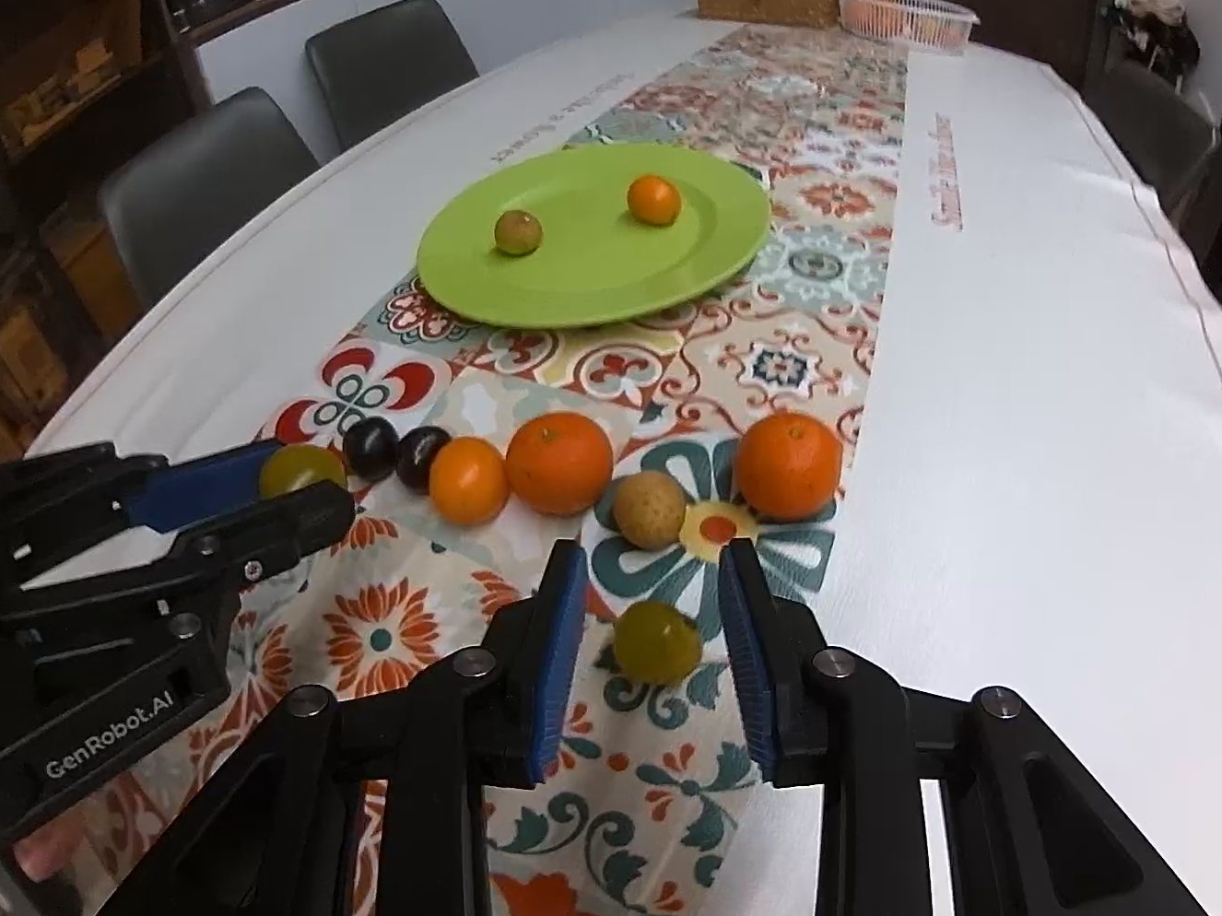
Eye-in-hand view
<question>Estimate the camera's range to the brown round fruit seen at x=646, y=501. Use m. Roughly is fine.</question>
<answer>approximately 0.19m</answer>
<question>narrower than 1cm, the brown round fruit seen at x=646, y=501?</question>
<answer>no</answer>
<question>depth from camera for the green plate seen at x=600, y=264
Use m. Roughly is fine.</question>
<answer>approximately 0.32m</answer>
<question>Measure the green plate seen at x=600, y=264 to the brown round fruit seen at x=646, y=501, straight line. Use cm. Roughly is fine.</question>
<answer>approximately 17cm</answer>
